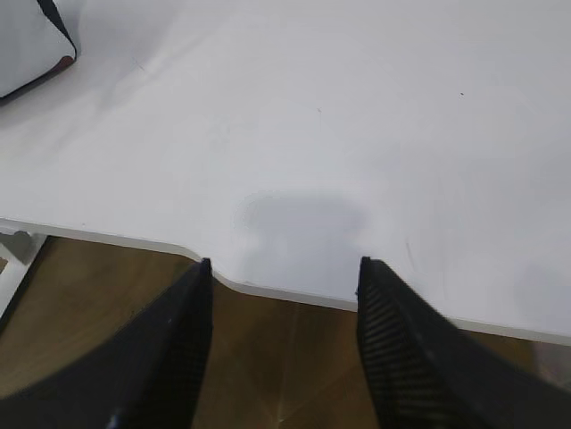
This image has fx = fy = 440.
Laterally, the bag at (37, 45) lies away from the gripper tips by 23.9 centimeters to the left.
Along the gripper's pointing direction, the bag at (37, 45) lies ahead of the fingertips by 37.2 centimeters.
